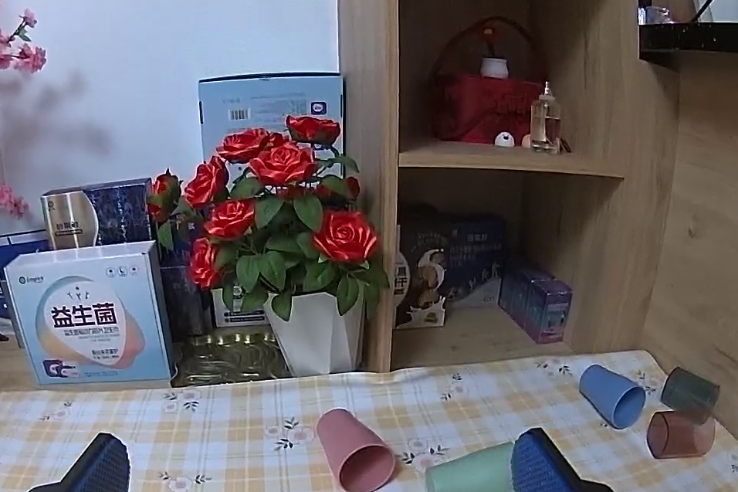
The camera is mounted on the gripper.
- Planning a pinch grasp: is the pink cup at 374,462 narrower than the 40 mm finger gap?
= no
- Between the blue cup at 618,399 and the pink cup at 374,462, what's the distance, in millimetres? Leave out the unit.
= 370
- From the camera, how far is the potted red rose plant at 275,229, in millimetres? Leave out the unit.
= 601
- Measure the straight-line distance from the green cup at 476,480 to the potted red rose plant at 275,229. Answer in millimetres. Leave out the unit.
= 388
- Is the green cup at 476,480 nearer to the camera than the pink cup at 374,462, or the other way round?
= green cup
